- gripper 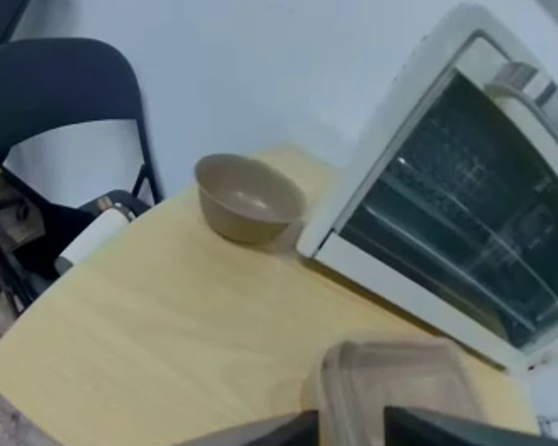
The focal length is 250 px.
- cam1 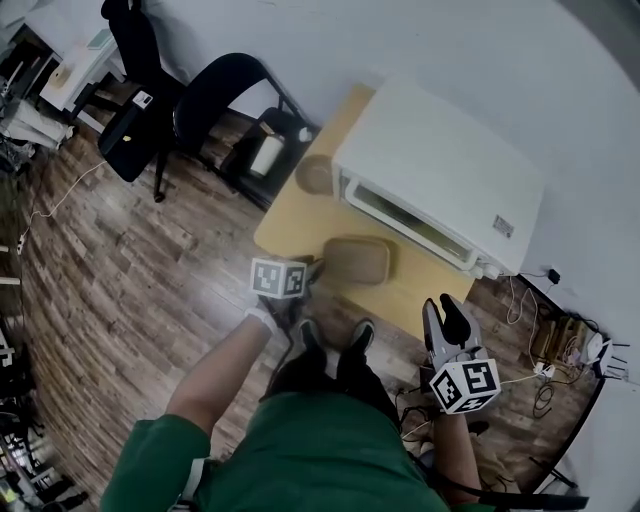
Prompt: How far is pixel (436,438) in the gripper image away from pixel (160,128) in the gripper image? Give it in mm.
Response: 846 millimeters

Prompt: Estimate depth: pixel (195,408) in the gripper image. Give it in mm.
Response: 135 millimeters

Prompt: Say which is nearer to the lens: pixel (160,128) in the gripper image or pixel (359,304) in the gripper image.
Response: pixel (359,304) in the gripper image

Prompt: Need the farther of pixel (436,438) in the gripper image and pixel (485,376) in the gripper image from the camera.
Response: pixel (485,376) in the gripper image

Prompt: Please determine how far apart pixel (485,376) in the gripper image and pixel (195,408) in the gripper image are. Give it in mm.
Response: 380 millimeters

